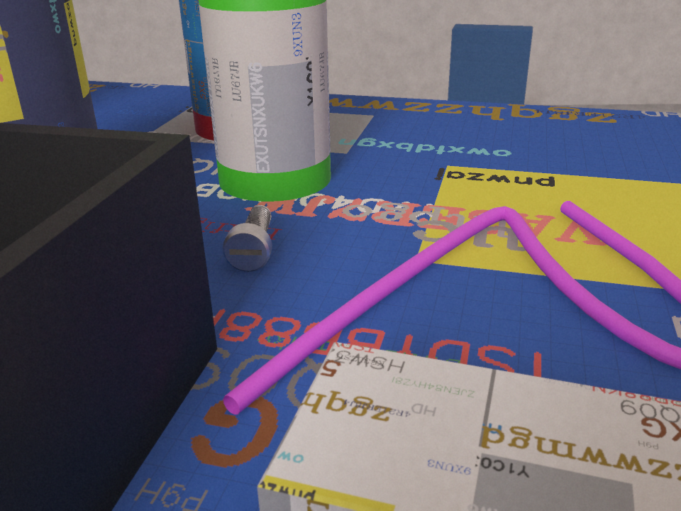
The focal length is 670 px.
**Along the viewing direction, how far away is the bolt seen at (250, 241)? A rough figure will do.**
26 cm

**The spot at (509, 284) and the spot at (338, 112): which is further from the camera?**
the spot at (338, 112)

**From the viewpoint of this shot, is the spot at (84, 195) under 10 cm away?**
nope

**Which has the larger distance to the camera, the spot at (22, 1) or the spot at (435, 397)?**
the spot at (22, 1)

**please estimate depth for the spot at (134, 343)
A rough figure will do.**
17 cm

**How much distance separates the camera from the spot at (291, 438)? A rough figure will do.**
14 cm

**If I drew a straight line from the spot at (291, 438) to the bolt seen at (250, 241), how long would it be? A rough figure will do.**
13 cm

